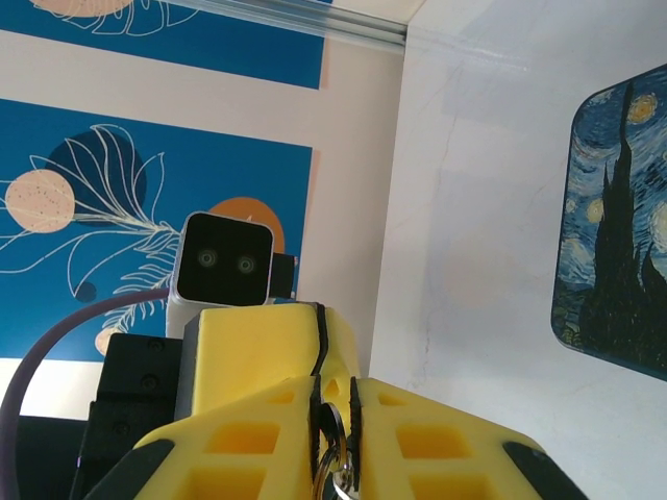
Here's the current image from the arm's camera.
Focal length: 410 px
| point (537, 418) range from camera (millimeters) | 315 |
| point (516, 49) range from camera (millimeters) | 391 |
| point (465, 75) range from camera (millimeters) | 484 |
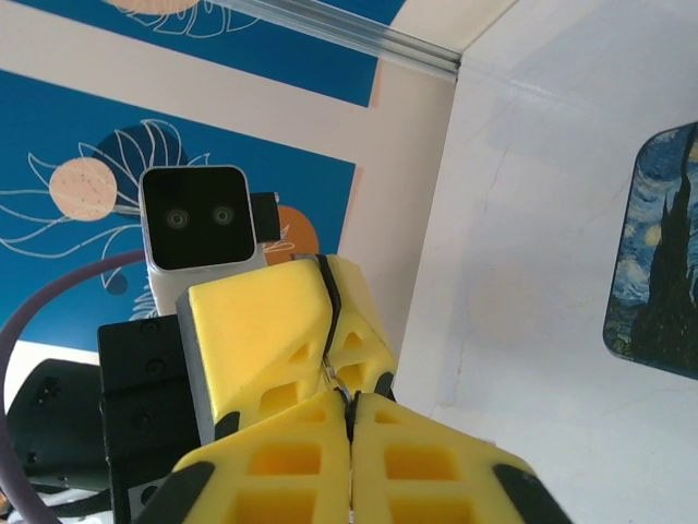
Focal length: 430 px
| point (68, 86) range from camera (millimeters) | 687 |
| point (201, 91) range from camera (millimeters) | 731 |
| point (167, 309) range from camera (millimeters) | 168 |
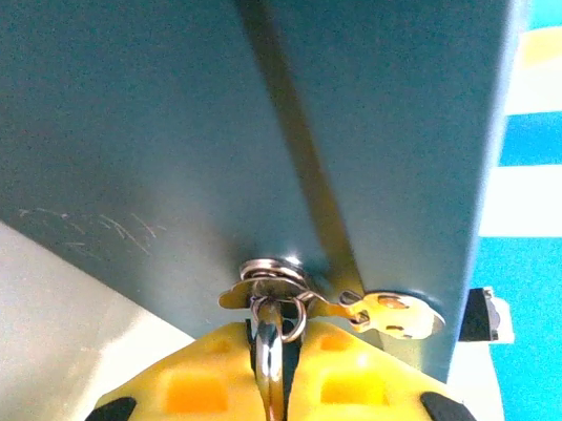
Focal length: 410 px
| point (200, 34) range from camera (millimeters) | 39 |
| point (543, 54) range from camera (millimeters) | 598 |
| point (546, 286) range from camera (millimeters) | 582 |
